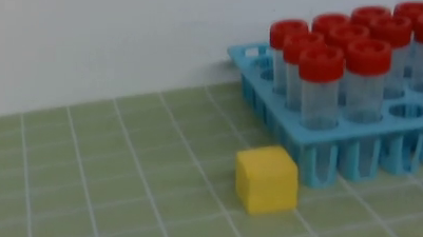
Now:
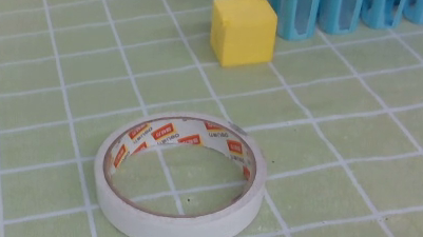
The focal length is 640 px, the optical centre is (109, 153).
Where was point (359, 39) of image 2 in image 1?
[379, 186]
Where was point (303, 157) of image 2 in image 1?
out of view
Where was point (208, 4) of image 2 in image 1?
[232, 154]
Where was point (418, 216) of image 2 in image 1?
out of view
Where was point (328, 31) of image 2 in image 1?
[349, 178]
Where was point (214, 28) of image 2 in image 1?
[239, 180]
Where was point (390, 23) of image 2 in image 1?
[409, 169]
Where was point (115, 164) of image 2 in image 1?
out of view
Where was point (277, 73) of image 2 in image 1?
[303, 220]
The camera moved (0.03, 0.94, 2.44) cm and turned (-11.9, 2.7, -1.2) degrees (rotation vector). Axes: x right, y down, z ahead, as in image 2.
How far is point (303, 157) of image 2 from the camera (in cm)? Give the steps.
Same point in image 1: out of view, so can't triangulate
Estimated depth ≈ 38.4 cm
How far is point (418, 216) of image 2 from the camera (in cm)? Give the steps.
Same point in image 1: out of view, so can't triangulate
Estimated depth ≈ 34.2 cm
